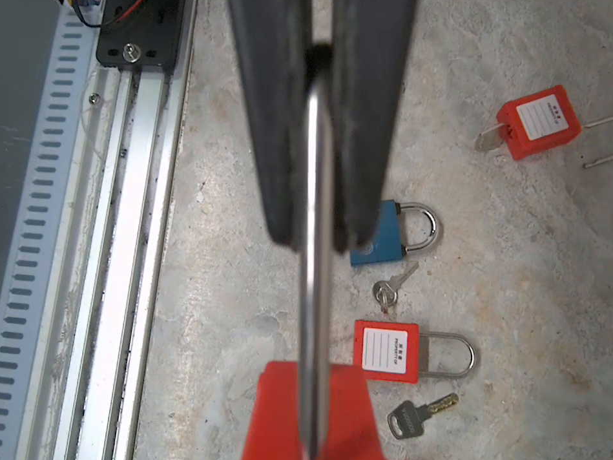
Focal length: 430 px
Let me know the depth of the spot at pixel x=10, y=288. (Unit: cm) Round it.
approximately 35 cm
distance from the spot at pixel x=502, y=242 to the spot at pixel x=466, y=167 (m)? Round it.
approximately 0.06 m
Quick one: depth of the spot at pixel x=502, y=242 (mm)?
approximately 335 mm
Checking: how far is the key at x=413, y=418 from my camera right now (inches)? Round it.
approximately 12 in
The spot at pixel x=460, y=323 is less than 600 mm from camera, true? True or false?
true
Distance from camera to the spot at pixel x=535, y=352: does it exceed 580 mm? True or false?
false
